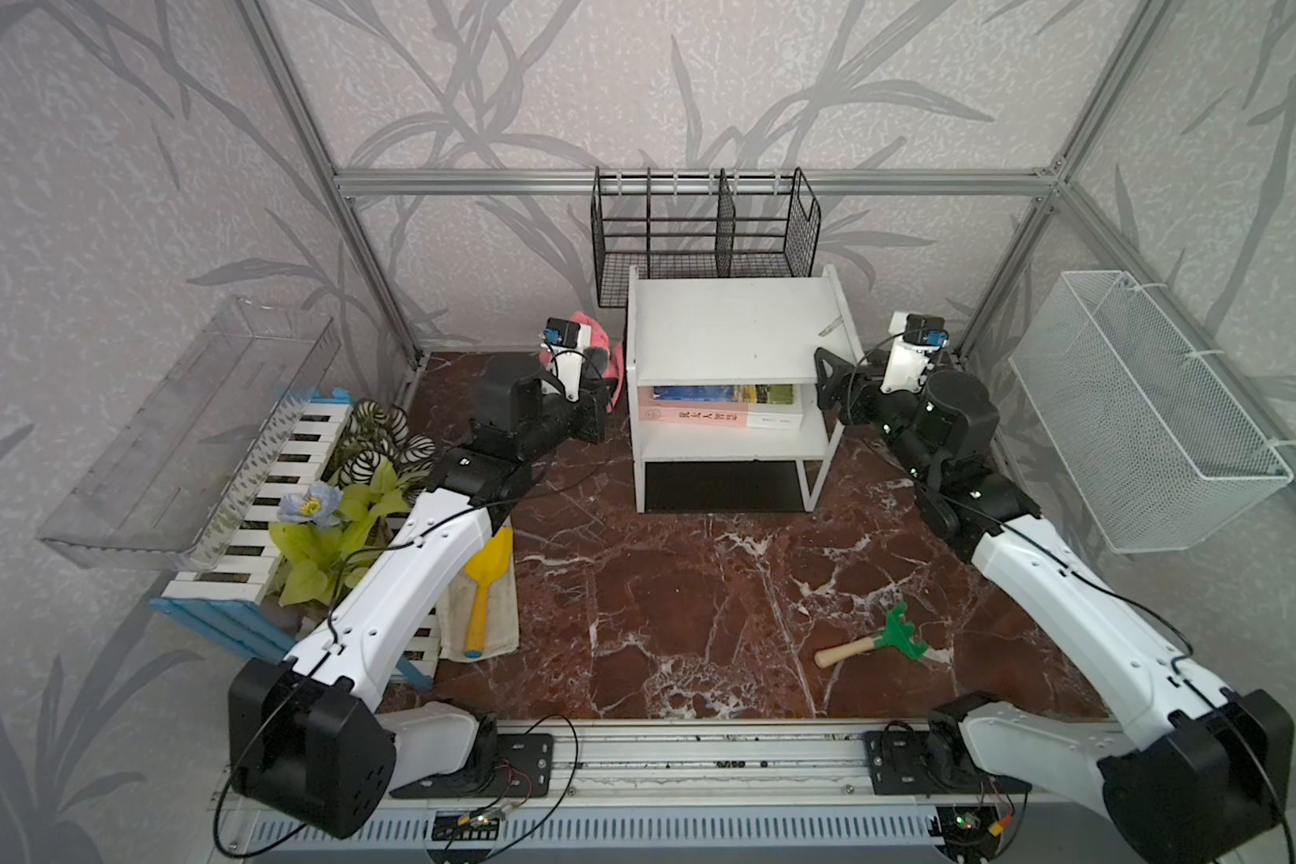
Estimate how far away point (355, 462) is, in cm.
71.1
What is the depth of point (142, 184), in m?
0.63
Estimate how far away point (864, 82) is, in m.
0.87
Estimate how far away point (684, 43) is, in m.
0.83
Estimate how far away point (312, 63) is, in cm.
83.7
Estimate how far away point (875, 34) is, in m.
0.82
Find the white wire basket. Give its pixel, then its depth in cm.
(1136, 454), 80.4 cm
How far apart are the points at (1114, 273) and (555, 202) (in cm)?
85.8
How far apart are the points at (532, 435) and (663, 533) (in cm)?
41.3
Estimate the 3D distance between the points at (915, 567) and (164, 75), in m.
1.20
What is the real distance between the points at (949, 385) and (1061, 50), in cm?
62.9
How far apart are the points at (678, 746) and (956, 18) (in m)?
1.07
